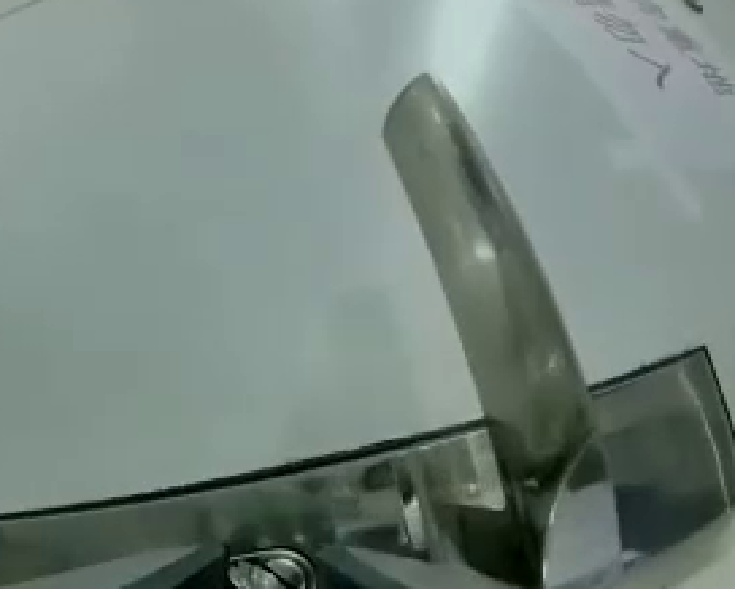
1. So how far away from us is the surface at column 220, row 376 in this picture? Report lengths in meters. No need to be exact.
0.14 meters.
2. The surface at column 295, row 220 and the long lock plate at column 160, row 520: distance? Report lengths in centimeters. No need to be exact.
13 centimeters.
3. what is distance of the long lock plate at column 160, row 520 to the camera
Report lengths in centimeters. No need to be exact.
11 centimeters.
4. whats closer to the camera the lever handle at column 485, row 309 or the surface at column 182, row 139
The lever handle at column 485, row 309.
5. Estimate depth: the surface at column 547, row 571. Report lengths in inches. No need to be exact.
3 inches.
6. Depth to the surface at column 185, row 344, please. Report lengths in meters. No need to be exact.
0.14 meters.
